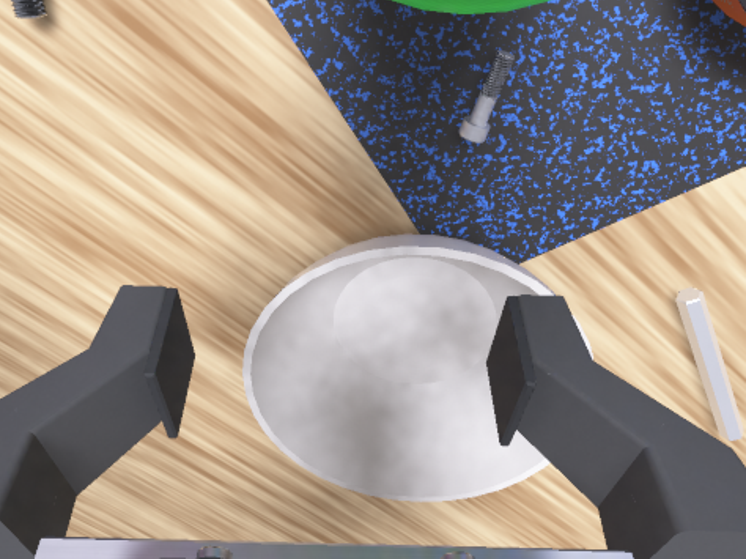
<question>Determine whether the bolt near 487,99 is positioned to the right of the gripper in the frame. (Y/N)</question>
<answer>Y</answer>
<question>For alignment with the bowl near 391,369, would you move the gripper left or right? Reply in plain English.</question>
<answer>Confirmed: right.</answer>
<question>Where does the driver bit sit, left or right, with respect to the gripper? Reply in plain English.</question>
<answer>Hmm, right.</answer>
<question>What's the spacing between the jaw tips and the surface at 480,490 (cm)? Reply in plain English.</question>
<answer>Distance is 15.0 centimeters.</answer>
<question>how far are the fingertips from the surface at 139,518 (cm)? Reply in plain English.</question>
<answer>I'd put it at 29.2 centimeters.</answer>
